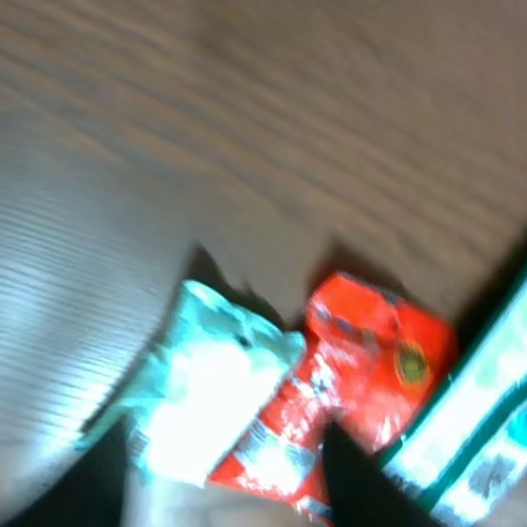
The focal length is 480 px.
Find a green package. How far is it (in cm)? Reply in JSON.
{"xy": [223, 357], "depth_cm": 26.9}
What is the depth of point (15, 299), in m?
0.267
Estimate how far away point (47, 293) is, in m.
0.269
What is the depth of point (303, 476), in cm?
30.5
